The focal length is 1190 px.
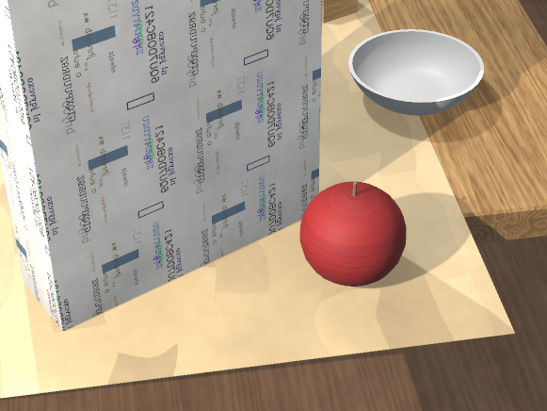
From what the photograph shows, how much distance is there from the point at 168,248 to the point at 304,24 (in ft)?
0.548

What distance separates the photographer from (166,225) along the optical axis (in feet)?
2.475

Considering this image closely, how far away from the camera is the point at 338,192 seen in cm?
75.6

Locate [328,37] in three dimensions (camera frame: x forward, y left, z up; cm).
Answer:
(102.1, -4.7, 14.4)

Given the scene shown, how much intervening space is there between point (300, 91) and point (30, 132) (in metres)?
0.189

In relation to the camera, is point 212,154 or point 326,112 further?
point 326,112

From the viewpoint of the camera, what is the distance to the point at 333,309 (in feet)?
2.503

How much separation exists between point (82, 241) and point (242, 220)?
12.1cm

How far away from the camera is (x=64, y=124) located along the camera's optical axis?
2.180 feet

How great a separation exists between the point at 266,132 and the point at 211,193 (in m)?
0.053

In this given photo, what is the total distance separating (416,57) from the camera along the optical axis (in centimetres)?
97.2

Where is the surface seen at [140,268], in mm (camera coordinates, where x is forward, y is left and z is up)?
(761, 84, -40)

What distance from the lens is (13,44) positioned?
0.619 meters

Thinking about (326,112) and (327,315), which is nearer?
(327,315)

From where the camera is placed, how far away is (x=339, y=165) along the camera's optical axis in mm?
880

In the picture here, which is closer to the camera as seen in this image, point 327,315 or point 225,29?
point 225,29

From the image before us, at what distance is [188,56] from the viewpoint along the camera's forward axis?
691mm
